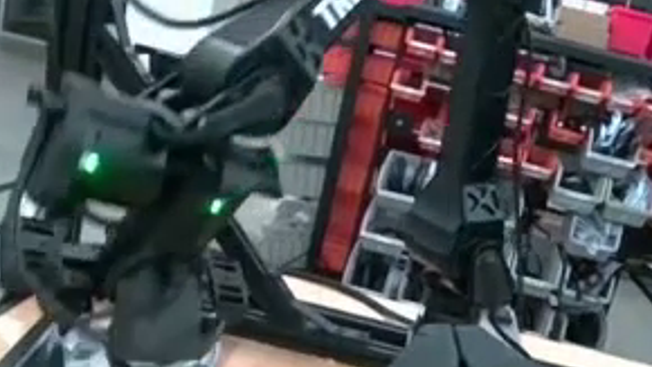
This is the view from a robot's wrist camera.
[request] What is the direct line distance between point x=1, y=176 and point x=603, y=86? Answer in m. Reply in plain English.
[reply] About 2.600 metres apart.
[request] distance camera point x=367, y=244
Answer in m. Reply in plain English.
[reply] It's about 2.222 metres away.
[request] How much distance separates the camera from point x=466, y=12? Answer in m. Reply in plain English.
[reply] The depth is 0.575 metres.
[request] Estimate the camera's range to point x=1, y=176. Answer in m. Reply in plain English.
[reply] Somewhere near 3.355 metres.
